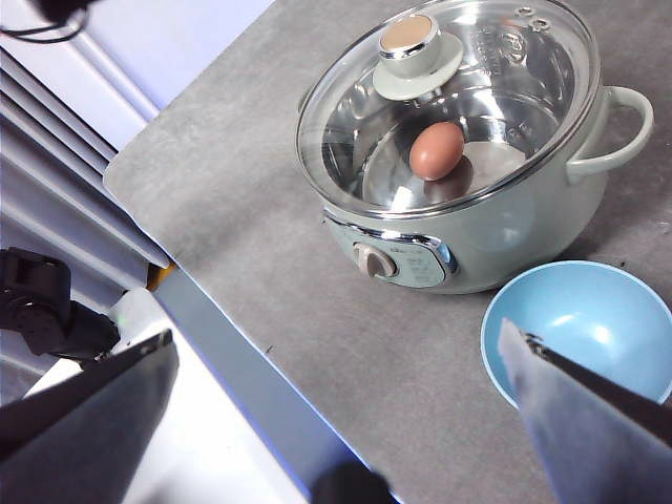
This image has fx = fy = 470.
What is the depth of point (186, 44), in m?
1.38
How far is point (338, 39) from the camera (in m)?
0.74
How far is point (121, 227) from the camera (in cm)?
164.4
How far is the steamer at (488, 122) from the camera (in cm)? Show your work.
Actual size ≈ 23.7 cm
Opposite edges: (337, 240), (594, 40)
Apparent size = sqrt((594 - 337)^2 + (240 - 40)^2) = 326 px
Distance from the camera = focal length * actual size / apparent size = 470 * 23.7 / 326 = 34.2 cm
